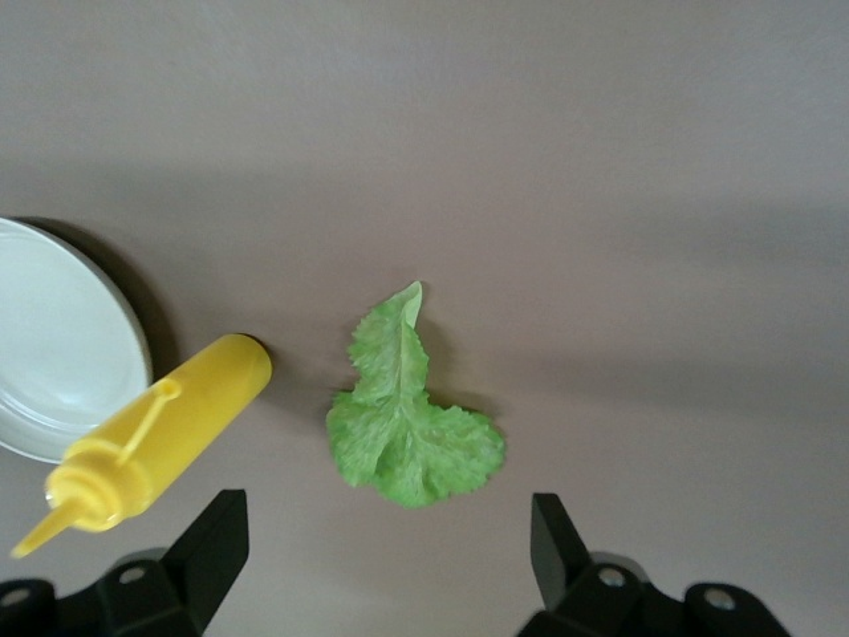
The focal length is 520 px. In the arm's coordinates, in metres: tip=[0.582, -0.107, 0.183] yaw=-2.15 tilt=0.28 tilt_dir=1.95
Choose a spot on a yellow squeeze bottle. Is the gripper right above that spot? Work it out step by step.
Yellow squeeze bottle: at (120, 467)
Spot straight below the gripper: (454, 316)
Gap right in the picture ~ -0.141 m
Gap up in the picture ~ -0.031 m
Picture right, in the arm's axes = (cos(yaw), sin(yaw)) = (cos(-2.15), sin(-2.15)) = (-0.547, -0.837)
Picture up, in the arm's axes = (-sin(yaw), cos(yaw)) = (0.837, -0.547)
Move = gap right * picture right + gap up * picture up = -0.141 * (-0.547, -0.837) + (-0.031) * (0.837, -0.547) = (0.051, 0.135) m
Goal = tip + move = (0.582, -0.107) + (0.051, 0.135) = (0.633, 0.028) m
Length of the move = sqrt(0.051**2 + 0.135**2) = 0.144 m
Lined up (within 0.02 m)? 0.144 >= 0.02, so no
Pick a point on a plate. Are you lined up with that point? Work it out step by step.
Plate: at (74, 358)
Spot straight below the gripper: (454, 316)
Gap right in the picture ~ -0.295 m
Gap up in the picture ~ -0.047 m
Picture right, in the arm's axes = (cos(yaw), sin(yaw)) = (cos(-2.15), sin(-2.15)) = (-0.547, -0.837)
Picture up, in the arm's axes = (-sin(yaw), cos(yaw)) = (0.837, -0.547)
Move = gap right * picture right + gap up * picture up = -0.295 * (-0.547, -0.837) + (-0.047) * (0.837, -0.547) = (0.122, 0.273) m
Goal = tip + move = (0.582, -0.107) + (0.122, 0.273) = (0.704, 0.166) m
Length of the move = sqrt(0.122**2 + 0.273**2) = 0.299 m
Lined up (within 0.02 m)? 0.299 >= 0.02, so no
